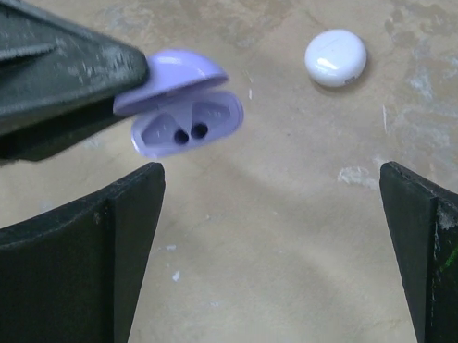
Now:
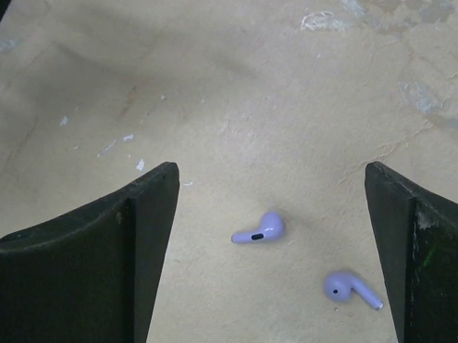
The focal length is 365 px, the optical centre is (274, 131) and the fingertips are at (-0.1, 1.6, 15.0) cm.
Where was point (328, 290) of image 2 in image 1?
out of view
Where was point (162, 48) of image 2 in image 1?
[216, 174]
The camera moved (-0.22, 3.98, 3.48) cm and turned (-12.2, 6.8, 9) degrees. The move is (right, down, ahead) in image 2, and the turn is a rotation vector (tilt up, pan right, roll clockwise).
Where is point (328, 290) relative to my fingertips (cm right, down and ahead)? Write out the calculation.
In image 1: out of view, so can't triangulate
Depth ≈ 20.1 cm
Right of the camera = (x - centre x) · depth / focal length = (328 - 274) · 20.1 / 365 = 3.0 cm
Down from the camera = (y - centre y) · depth / focal length = (290 - 131) · 20.1 / 365 = 8.8 cm
Offset = (right, down, depth) - fingertips = (3.0, 8.8, 20.1) - (-0.1, 1.6, 15.0) = (3.1, 7.2, 5.1) cm
Would the fingertips close on that exact spot? no
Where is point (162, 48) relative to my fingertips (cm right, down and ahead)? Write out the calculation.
In image 1: (216, 174)
Lens distortion: small
Corrected for the turn = (216, 174) rotated by (12.2, -6.8, -9) degrees = (172, 109)
Disparity in y = 109 - 48 = 61 px
Pixels from centre = 109 - 131 = -22 px
Depth = (focal length · move down - pixels from centre · move ahead) / disparity = (365 · 3.98 - (-22) · 3.48) / 61 = (1452.7 - (-76.56)) / 61 = 1529.26 / 61 = 25.1 cm
Right of the camera = (x - centre x) · depth / focal length = (162 - 274) · 25.1 / 365 = -7.7 cm
Down from the camera = (y - centre y) · depth / focal length = (48 - 131) · 25.1 / 365 = -5.7 cm
Offset = (right, down, depth) - fingertips = (-7.7, -5.7, 25.1) - (-0.1, 1.6, 15.0) = (-7.6, -7.3, 10.1) cm
Would the fingertips close on that exact spot? no
